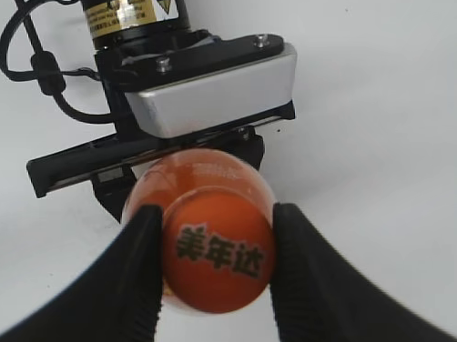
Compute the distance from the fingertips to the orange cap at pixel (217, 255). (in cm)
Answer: 1.6 cm.
